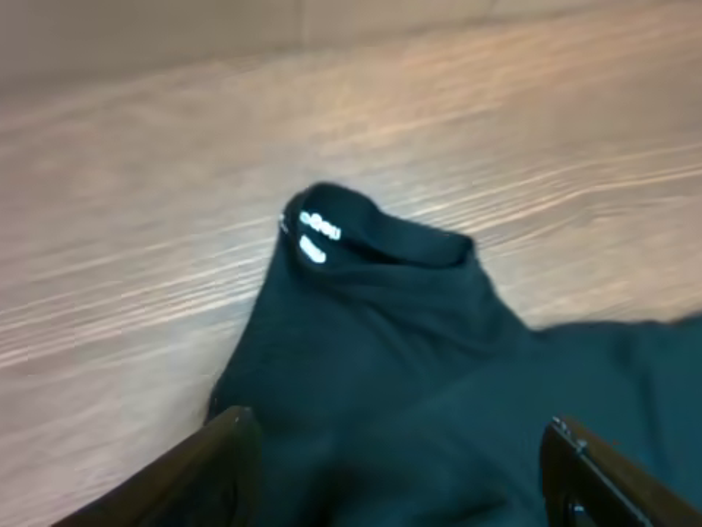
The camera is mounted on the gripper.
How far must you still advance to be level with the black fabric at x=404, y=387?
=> 15.1 cm
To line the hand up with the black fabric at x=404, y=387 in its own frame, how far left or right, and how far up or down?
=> 0.1 cm right / 11.8 cm down
